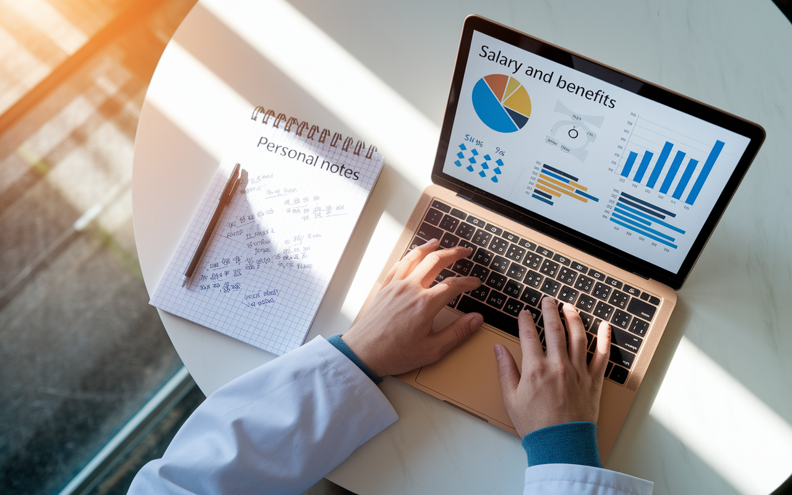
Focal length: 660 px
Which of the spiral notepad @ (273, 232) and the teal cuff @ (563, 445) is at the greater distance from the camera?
The spiral notepad

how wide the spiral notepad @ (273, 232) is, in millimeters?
169 millimeters

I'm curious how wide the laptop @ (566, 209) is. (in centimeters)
28.5 centimeters

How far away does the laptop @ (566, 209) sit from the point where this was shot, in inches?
27.1 inches

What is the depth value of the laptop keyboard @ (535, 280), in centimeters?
71.0 centimeters

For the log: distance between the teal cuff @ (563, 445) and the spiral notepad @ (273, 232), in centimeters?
38.0 centimeters

